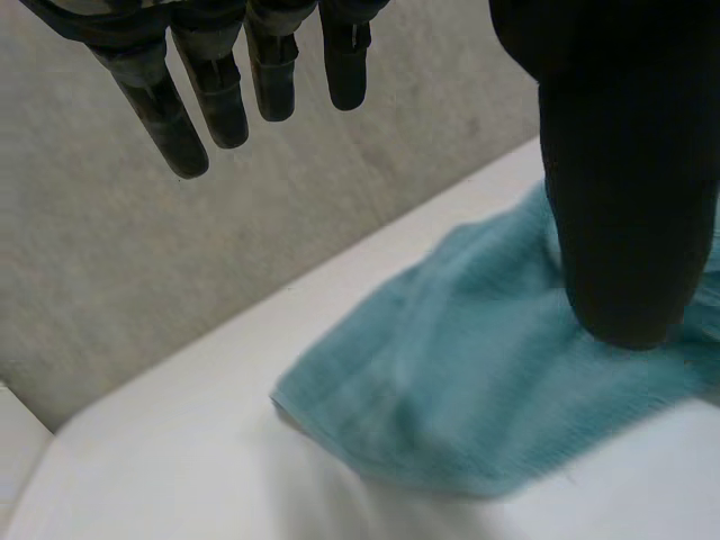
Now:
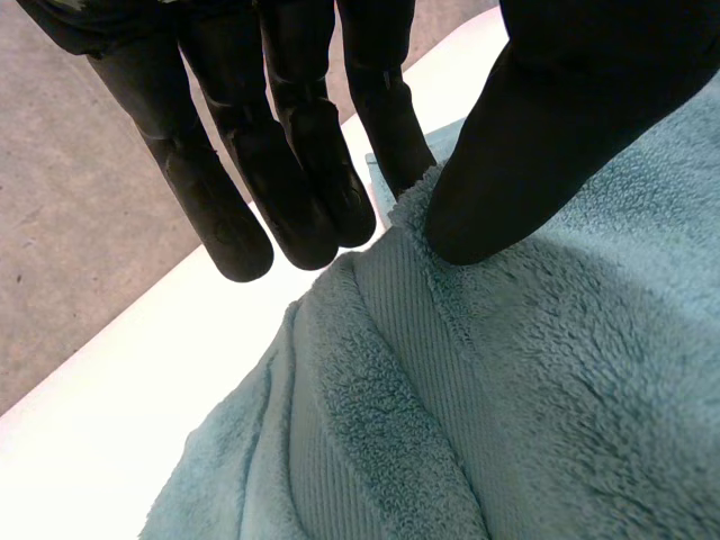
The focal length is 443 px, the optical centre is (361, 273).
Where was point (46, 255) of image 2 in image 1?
[262, 223]
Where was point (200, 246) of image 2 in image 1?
[369, 237]
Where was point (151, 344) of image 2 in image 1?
[327, 308]
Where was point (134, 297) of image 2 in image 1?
[312, 267]
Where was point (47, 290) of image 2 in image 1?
[257, 249]
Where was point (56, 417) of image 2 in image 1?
[255, 344]
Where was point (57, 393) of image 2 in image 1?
[253, 326]
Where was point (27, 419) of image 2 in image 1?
[231, 339]
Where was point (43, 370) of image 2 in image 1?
[241, 307]
